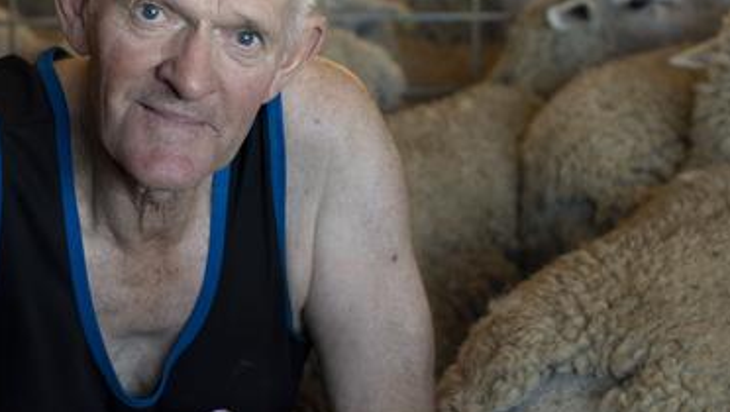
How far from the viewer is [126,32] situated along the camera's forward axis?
1.89m

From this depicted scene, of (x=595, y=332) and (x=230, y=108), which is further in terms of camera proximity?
(x=595, y=332)

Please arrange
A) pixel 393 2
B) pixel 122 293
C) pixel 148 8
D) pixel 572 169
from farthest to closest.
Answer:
pixel 393 2 > pixel 572 169 > pixel 122 293 > pixel 148 8

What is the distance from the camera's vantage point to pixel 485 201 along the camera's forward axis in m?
3.73

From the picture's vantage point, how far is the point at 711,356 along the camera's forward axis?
2.38 m

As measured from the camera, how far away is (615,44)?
4238mm

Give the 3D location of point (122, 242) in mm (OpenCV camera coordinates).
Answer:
(-313, 47, 2212)

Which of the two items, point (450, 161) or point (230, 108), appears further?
point (450, 161)

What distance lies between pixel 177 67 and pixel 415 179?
6.07 feet

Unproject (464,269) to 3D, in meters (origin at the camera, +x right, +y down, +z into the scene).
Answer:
(0.21, 0.13, 3.59)

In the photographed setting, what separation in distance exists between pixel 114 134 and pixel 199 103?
12 centimetres

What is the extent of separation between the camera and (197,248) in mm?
2259

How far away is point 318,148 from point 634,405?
544mm

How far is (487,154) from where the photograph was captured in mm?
3805

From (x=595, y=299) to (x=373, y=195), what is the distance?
15.3 inches

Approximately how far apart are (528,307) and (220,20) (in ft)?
2.84

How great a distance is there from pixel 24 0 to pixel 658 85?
289 cm

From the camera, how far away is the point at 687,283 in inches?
101

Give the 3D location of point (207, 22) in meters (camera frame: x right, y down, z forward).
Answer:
(-0.17, -0.20, 1.88)

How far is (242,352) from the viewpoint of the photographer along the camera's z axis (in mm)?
2285

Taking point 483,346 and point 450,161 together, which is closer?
point 483,346

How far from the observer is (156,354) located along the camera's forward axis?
7.47ft

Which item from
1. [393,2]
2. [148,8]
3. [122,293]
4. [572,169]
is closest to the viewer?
[148,8]
